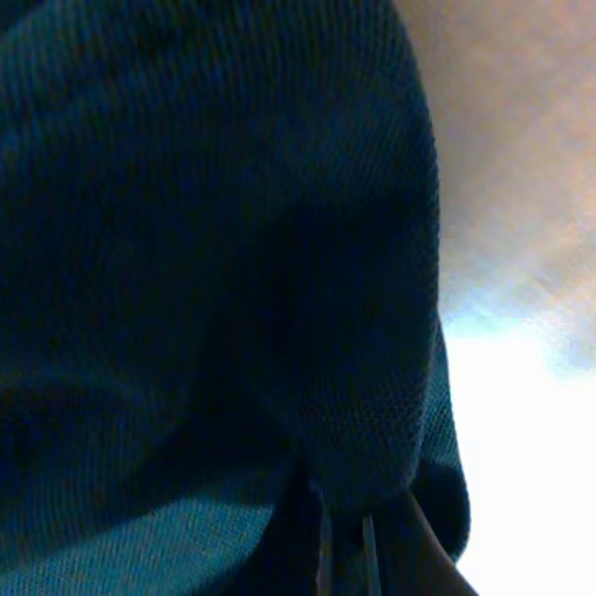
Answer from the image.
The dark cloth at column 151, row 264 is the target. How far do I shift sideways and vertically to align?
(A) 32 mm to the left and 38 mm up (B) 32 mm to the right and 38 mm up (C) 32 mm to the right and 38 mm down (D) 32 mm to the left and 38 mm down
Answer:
(A)
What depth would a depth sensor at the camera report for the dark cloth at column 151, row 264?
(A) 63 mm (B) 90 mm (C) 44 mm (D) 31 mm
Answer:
(B)
